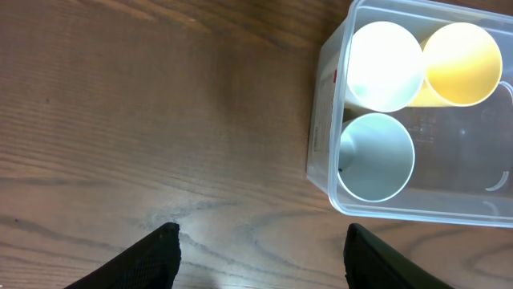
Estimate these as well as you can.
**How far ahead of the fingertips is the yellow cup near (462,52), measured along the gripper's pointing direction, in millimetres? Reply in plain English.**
Along the gripper's pointing direction, the yellow cup near (462,52) lies ahead of the fingertips by 192mm.

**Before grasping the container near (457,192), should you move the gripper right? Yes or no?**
yes

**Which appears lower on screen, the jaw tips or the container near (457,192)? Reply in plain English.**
The jaw tips are lower in the photo.

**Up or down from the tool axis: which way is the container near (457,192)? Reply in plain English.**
For pointing at the container near (457,192), the required vertical shift in the gripper's frame is down.

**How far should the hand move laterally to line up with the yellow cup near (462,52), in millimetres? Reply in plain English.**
The side offset from the fingertips to the yellow cup near (462,52) works out to 196mm right.

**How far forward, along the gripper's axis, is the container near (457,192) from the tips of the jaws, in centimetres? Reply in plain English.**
Measured along the approach axis, the fingertips are short of the container near (457,192) by 20.6cm.

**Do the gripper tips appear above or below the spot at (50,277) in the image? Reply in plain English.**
In the image, the gripper tips are above the spot at (50,277).

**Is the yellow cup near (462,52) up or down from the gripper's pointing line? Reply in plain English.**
For pointing at the yellow cup near (462,52), the required vertical shift in the gripper's own frame is up.

